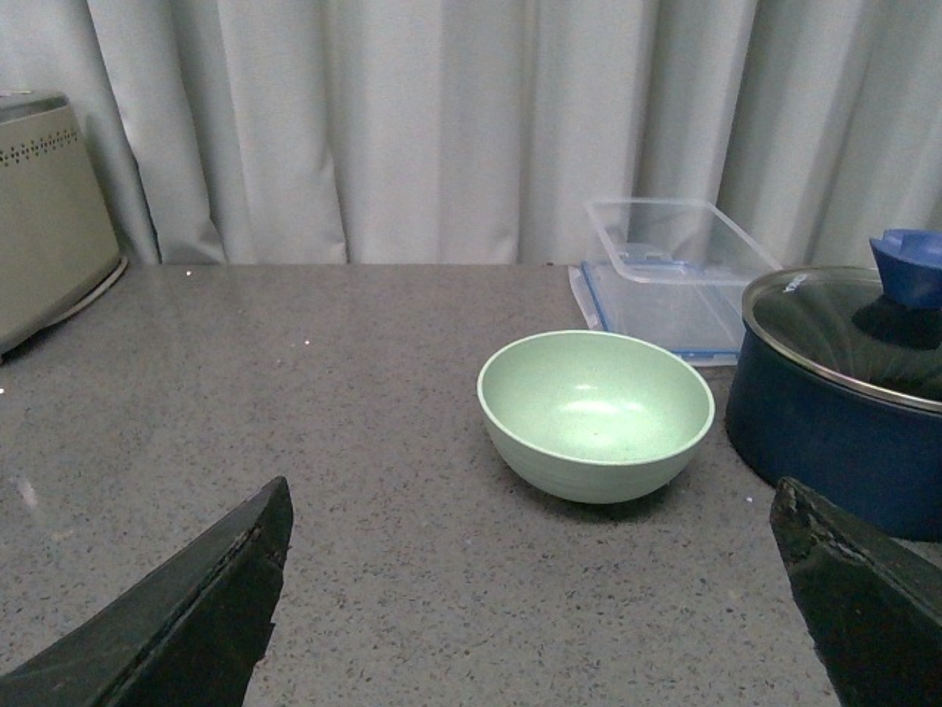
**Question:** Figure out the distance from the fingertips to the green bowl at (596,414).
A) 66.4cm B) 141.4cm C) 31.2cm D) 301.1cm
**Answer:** C) 31.2cm

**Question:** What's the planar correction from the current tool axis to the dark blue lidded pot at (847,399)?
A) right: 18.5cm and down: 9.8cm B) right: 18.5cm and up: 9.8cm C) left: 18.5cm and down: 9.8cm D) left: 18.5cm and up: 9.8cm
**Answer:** A) right: 18.5cm and down: 9.8cm

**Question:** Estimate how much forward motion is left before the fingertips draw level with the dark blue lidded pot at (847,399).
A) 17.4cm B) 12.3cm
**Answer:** A) 17.4cm

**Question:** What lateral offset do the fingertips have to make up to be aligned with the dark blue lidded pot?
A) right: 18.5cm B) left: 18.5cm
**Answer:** A) right: 18.5cm

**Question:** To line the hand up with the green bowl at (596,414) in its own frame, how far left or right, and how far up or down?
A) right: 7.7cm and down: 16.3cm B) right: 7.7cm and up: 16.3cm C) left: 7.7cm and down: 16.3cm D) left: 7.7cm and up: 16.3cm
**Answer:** A) right: 7.7cm and down: 16.3cm

